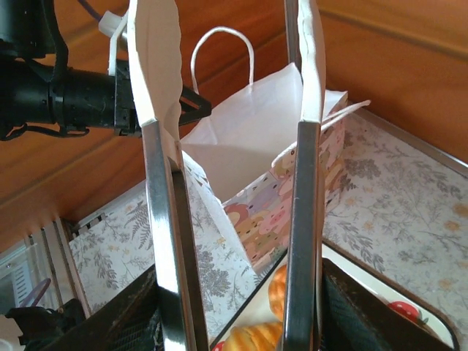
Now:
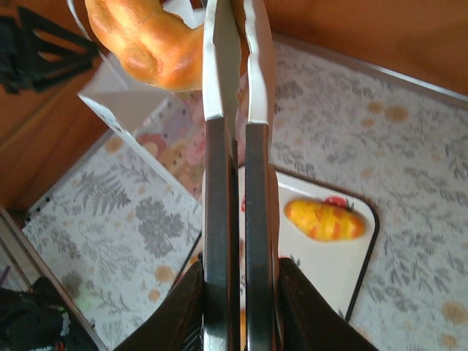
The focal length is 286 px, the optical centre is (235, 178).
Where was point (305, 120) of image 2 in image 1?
[379, 205]
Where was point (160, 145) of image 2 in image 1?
[243, 215]
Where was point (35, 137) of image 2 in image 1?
[106, 158]
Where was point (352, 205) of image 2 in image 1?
[425, 319]
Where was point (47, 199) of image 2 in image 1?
[99, 218]
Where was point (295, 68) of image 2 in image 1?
[374, 146]
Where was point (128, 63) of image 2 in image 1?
moved
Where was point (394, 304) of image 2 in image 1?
out of view
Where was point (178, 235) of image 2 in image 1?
[221, 296]
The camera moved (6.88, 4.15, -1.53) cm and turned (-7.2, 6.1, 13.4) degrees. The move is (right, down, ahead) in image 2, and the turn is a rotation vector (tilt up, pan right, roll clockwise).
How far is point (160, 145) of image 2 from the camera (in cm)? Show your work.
Same point in image 1: (243, 215)
Lens distortion: small
Corrected for the turn = (243, 215) rotated by (7.2, -6.1, -13.4) degrees = (217, 180)
Parallax in x = 217 − 160 = 57 px
Pixels from centre = 217 − 235 = -18 px
Depth = (focal length × move right − pixels from centre × move ahead) / parallax = (286 × 6.88 − (-18) × (-1.53)) / 57 = (1967.68 − 27.54) / 57 = 1940.14 / 57 = 34.0 cm
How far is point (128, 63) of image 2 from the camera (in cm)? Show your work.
Same point in image 1: it moved, so can't triangulate
Estimated depth ≈ 14.6 cm
